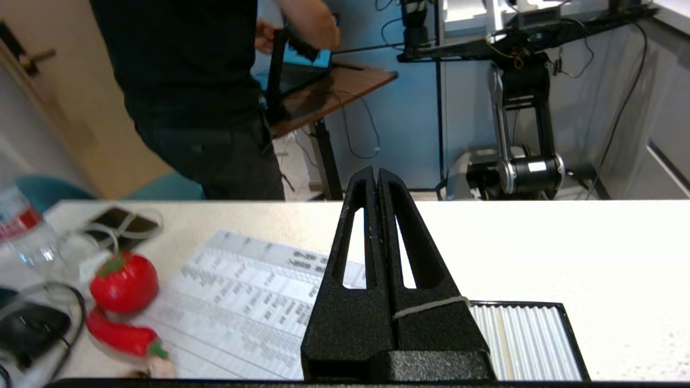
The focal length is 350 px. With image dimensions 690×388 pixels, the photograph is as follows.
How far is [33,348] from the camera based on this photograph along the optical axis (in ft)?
1.416

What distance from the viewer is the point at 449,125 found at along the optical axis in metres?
1.725

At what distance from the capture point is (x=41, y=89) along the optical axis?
5.440 feet

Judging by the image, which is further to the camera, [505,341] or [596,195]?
[596,195]

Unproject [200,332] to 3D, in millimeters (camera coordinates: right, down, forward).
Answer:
(-173, 162, 419)

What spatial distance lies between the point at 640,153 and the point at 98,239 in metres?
1.626

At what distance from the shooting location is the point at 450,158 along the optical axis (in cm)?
182.7

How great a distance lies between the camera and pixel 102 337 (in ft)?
1.382

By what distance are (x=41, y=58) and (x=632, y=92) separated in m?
2.519

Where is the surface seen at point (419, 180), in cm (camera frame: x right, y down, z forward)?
(40.7, -10.0, 191.5)

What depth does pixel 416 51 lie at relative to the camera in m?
1.209

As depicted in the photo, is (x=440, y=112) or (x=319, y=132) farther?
(x=440, y=112)

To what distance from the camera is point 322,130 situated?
1.382 m

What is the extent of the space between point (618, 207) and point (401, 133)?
52.47 inches

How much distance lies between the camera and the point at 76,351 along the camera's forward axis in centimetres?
43.3

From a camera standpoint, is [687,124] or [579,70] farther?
[579,70]

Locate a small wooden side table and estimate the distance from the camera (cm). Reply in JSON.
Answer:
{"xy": [334, 92], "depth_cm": 112.7}

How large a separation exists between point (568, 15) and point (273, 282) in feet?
4.179
